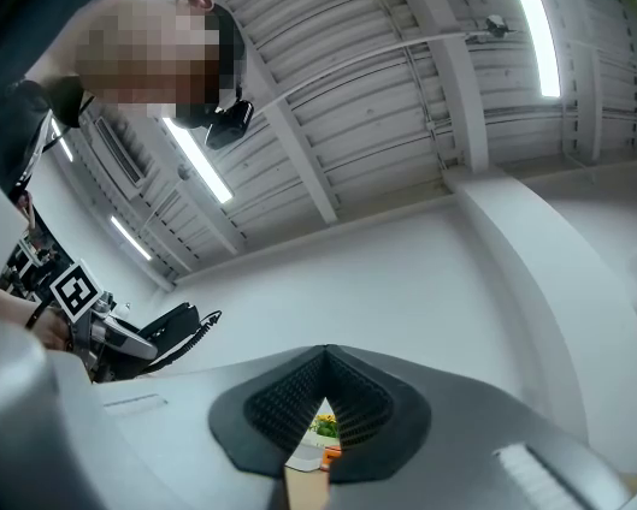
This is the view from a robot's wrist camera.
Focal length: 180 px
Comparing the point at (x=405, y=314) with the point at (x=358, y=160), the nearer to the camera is the point at (x=405, y=314).
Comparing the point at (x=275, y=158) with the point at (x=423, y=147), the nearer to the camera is the point at (x=423, y=147).
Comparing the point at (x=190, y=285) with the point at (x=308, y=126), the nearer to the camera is the point at (x=308, y=126).
